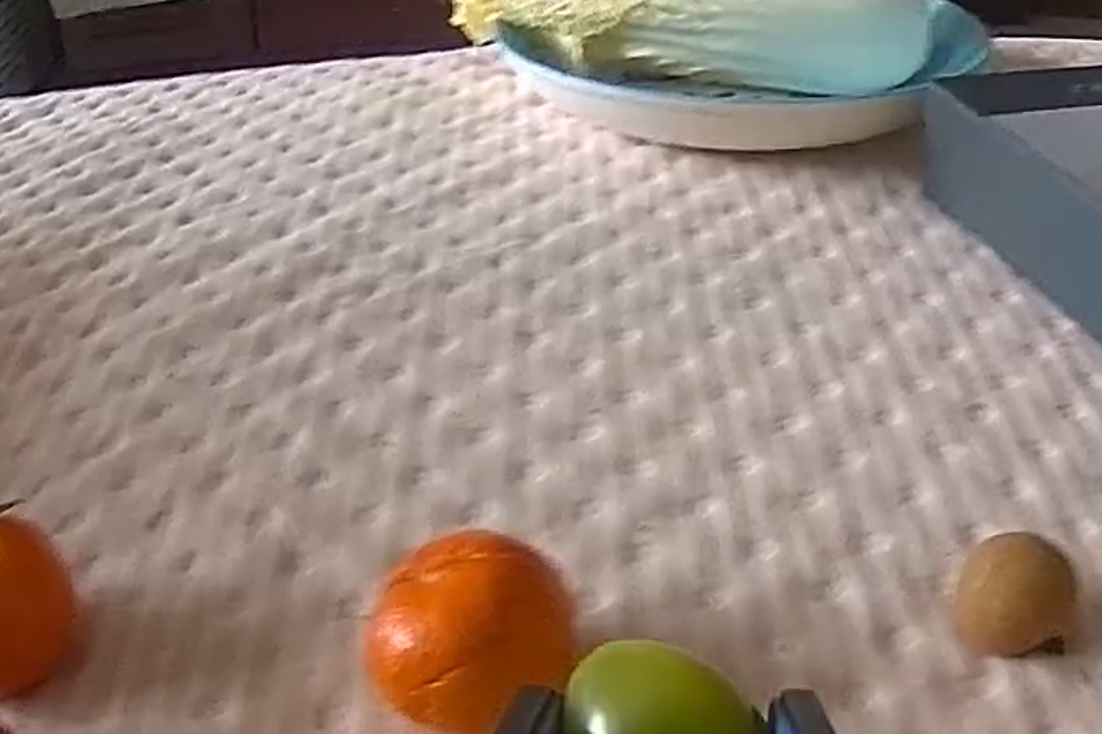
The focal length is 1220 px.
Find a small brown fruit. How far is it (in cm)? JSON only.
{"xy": [1016, 592], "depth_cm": 23.1}
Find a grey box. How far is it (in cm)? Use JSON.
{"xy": [1094, 248], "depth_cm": 32.6}
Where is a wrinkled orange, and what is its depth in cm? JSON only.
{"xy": [474, 629], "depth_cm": 20.8}
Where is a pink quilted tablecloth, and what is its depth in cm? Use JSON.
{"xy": [381, 329], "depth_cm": 34.1}
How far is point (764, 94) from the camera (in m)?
0.48
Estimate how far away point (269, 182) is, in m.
0.43
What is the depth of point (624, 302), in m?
0.35
